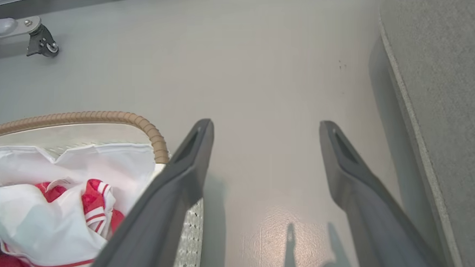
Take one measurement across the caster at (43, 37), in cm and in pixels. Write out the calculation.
Actual size ≈ 6.4 cm
Endpoints: (42, 55), (44, 25)
Size in pixels = sqrt((44 - 42)^2 + (55 - 25)^2) = 30 px
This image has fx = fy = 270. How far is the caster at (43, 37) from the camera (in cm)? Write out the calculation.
Depth = focal length * actual size / size in pixels = 270 * 6.4 / 30 = 57.6 cm
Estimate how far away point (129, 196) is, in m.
0.336
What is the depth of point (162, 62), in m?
0.509
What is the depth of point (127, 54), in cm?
53.6
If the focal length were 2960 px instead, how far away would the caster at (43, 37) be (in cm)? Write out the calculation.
Depth = focal length * actual size / size in pixels = 2960 * 6.4 / 30 = 631.5 cm
